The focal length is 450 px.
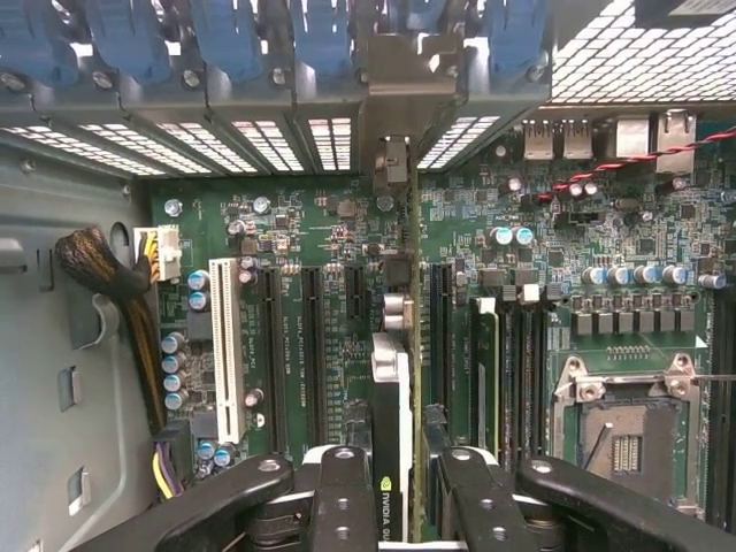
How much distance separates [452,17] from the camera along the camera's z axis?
0.328 ft

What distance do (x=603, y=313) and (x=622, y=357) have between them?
2.5cm

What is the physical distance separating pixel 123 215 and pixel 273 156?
8.1 cm

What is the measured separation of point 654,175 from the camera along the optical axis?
0.218 metres

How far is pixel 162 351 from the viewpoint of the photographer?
21.4cm

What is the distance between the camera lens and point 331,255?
217 millimetres

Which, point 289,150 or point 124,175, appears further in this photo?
point 124,175

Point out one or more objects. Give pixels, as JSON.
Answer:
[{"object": "gpu", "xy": [391, 381]}]

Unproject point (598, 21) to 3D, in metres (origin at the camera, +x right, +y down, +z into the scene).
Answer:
(0.057, -0.064, 0.110)

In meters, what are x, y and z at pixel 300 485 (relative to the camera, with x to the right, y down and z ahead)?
(-0.014, 0.043, 0.096)

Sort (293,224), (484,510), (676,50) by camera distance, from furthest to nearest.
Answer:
(293,224) > (676,50) > (484,510)

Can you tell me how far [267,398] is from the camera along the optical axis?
220mm

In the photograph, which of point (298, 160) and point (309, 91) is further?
point (298, 160)

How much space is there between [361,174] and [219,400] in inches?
4.91

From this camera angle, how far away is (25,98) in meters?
0.104

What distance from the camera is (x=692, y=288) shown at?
0.737ft

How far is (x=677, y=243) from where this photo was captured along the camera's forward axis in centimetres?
22.2

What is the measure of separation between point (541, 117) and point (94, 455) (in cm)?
22.9
